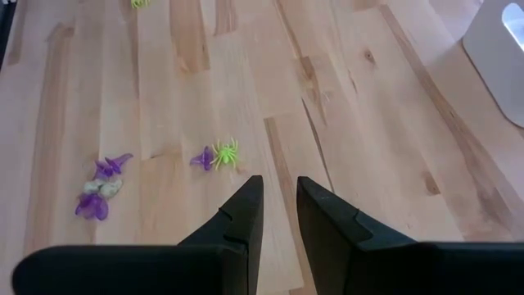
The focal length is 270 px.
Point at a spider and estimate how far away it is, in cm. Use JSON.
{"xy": [226, 151], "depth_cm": 26.1}
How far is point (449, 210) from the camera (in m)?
0.217
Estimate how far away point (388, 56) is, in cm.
28.2
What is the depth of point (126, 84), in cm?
31.0
